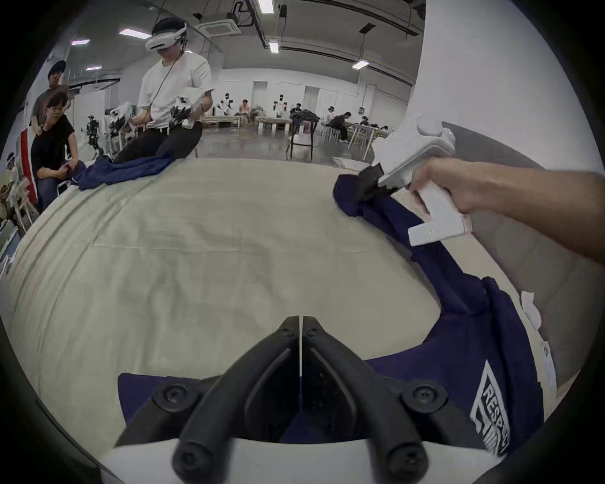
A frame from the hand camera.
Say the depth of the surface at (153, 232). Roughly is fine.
approx. 25 centimeters
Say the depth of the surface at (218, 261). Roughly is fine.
approx. 23 centimeters
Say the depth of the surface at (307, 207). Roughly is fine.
approx. 39 centimeters
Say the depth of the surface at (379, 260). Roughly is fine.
approx. 29 centimeters
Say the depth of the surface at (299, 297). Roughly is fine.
approx. 21 centimeters
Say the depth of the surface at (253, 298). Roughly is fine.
approx. 20 centimeters
